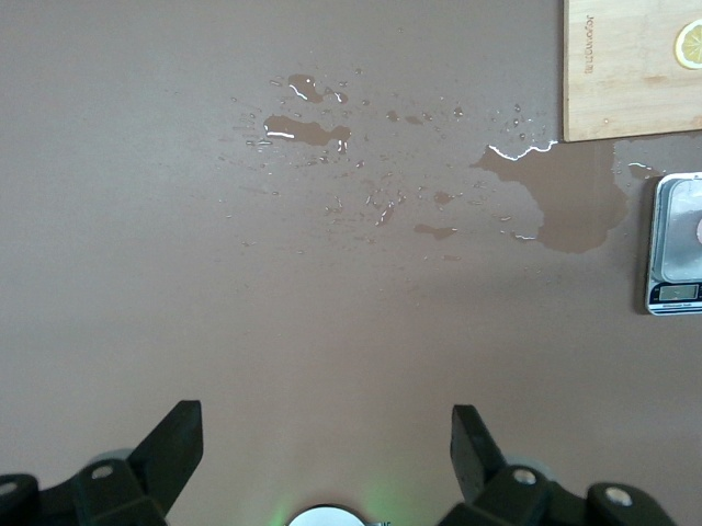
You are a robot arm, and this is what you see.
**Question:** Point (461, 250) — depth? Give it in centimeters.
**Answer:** about 61.7 cm

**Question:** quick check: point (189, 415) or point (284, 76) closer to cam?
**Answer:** point (189, 415)

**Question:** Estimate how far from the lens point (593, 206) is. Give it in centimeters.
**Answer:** about 60.3 cm

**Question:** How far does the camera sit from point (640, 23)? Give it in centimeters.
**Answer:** about 54.0 cm

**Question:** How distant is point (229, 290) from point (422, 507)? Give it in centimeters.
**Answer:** about 48.2 cm

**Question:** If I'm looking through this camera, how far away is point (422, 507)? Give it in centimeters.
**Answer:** about 70.9 cm

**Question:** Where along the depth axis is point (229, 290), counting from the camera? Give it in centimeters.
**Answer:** about 62.8 cm

